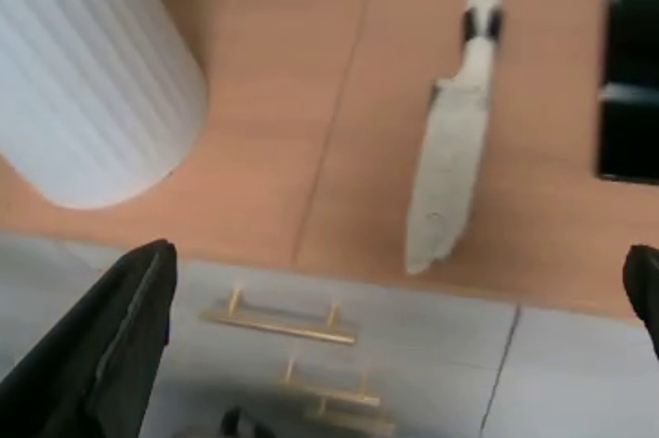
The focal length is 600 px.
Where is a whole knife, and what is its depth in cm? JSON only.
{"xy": [454, 140], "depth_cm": 42.8}
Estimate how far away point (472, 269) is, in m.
0.41
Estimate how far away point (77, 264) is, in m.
0.54
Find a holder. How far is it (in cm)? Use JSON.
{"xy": [28, 59], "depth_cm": 32.2}
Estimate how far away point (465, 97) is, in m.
0.44
